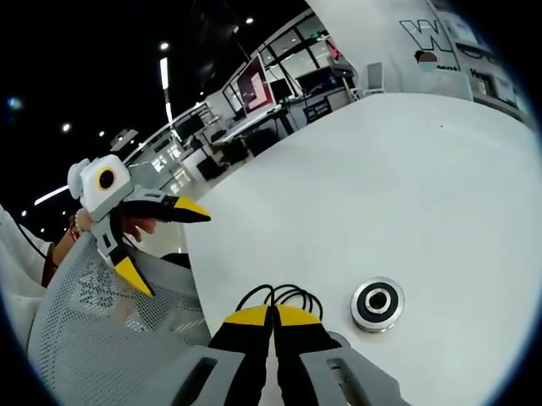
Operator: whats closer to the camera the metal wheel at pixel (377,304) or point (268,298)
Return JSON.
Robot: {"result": "metal wheel at pixel (377,304)"}
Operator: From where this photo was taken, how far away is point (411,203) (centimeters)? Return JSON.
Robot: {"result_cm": 16.5}
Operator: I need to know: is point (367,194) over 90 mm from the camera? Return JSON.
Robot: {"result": true}
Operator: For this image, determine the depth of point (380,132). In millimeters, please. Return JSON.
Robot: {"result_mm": 333}
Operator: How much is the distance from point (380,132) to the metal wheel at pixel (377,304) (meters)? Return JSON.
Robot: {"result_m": 0.395}
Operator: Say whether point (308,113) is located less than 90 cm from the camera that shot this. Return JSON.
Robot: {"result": false}
